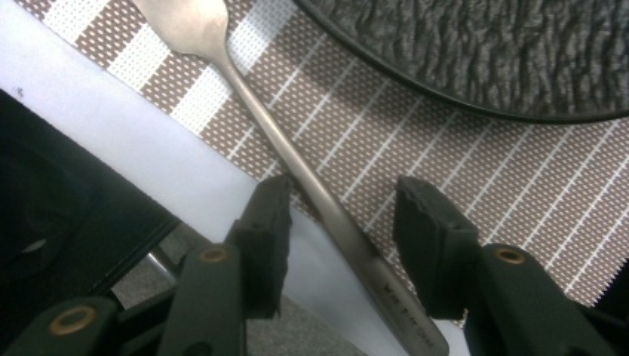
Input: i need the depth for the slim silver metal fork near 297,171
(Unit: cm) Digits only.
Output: 10.8
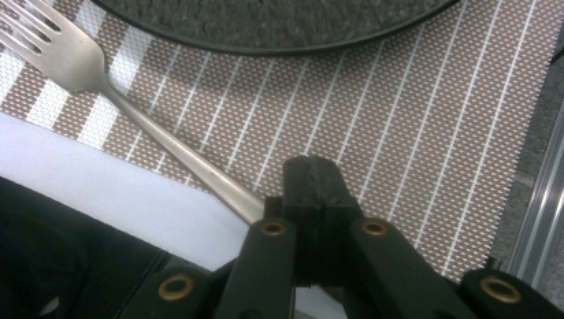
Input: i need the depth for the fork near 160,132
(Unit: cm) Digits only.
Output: 11.9
